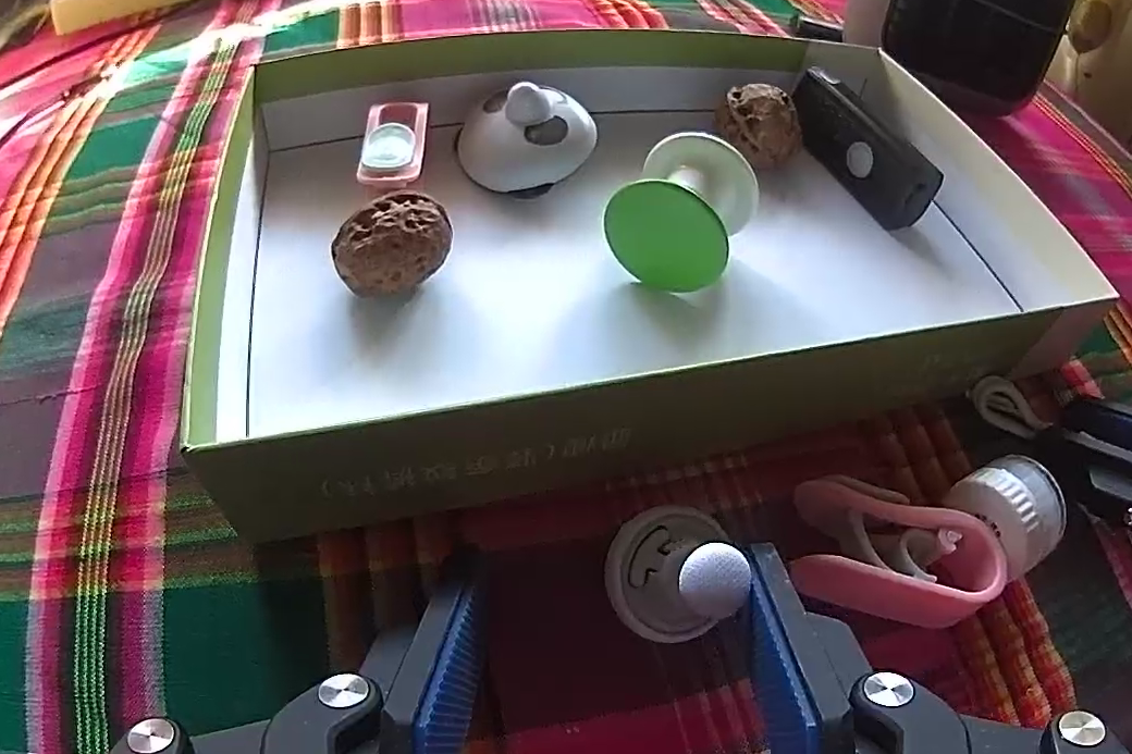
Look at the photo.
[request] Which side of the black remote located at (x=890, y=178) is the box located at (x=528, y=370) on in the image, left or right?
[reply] left
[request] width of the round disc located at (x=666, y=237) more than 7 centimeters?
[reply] no
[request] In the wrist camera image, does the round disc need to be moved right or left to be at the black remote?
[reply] right
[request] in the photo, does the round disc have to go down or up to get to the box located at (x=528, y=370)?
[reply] down
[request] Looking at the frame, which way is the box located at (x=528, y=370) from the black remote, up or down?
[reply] down
